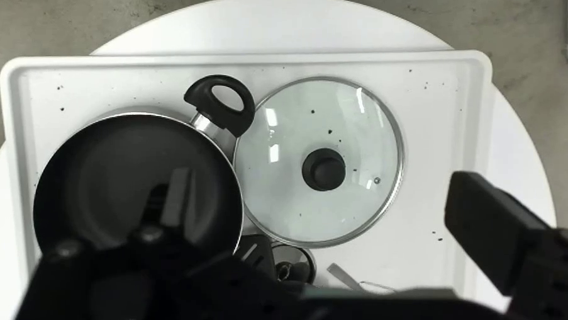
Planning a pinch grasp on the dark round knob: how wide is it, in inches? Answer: The real width of the dark round knob is roughly 2.4 inches.
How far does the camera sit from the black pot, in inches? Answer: The black pot is at a depth of 25.8 inches.
